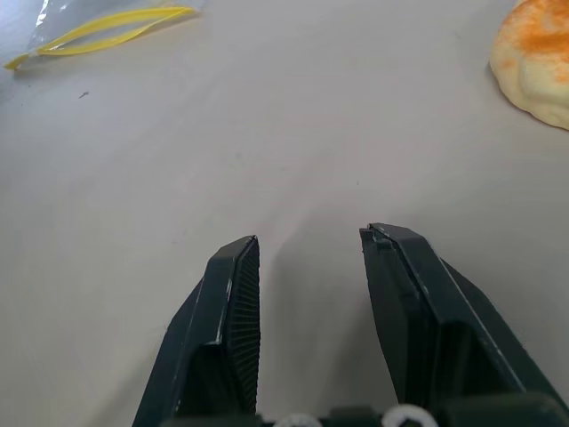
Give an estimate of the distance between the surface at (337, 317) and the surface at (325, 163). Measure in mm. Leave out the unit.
65
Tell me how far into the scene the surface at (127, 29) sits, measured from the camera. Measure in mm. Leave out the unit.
264
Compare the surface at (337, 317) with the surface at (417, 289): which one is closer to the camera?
surface at (417, 289)
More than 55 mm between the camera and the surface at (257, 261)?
yes
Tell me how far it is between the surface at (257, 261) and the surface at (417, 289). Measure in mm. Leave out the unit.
40
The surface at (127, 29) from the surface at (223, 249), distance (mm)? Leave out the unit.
257
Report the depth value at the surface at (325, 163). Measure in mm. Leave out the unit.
141
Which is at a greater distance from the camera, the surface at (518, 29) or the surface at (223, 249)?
surface at (518, 29)
